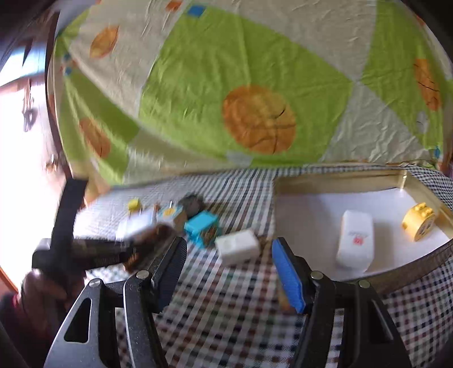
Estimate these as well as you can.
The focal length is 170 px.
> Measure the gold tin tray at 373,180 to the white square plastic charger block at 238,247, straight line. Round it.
0.28 m
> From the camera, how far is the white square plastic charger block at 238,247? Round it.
0.19 m
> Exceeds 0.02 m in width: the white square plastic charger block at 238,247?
Yes
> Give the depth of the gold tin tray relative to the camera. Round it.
0.24 m
